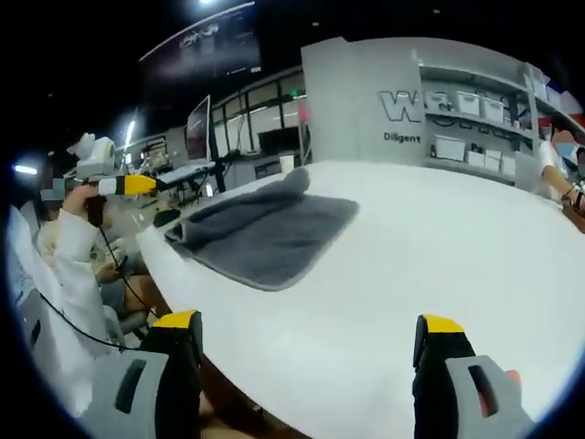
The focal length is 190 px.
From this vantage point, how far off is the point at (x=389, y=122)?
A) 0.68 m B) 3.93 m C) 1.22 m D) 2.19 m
D)

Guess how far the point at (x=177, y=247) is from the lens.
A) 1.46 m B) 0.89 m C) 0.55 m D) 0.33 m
D)

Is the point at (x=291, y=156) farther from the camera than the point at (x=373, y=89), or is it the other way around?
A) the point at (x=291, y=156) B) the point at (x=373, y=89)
B)

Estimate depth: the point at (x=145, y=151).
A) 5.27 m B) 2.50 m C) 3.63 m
C)

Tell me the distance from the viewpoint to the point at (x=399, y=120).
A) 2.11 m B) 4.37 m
A)

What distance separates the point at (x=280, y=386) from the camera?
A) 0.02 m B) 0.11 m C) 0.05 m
B)

